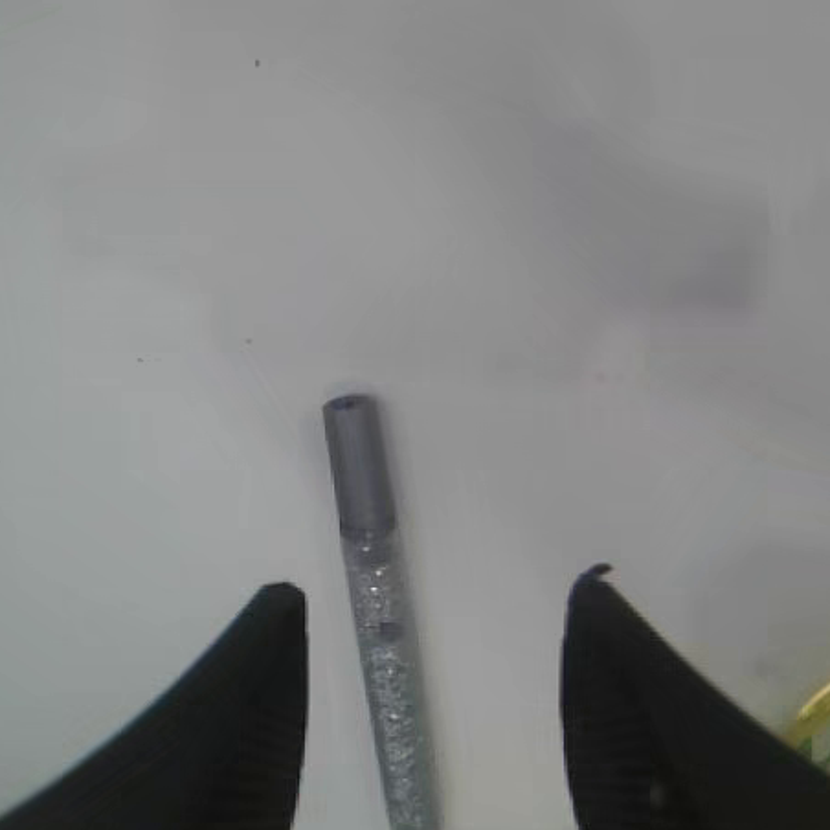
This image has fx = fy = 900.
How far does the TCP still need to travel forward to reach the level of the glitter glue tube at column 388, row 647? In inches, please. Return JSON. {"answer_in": 3.4}
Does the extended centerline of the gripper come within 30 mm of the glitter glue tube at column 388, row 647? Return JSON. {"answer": false}
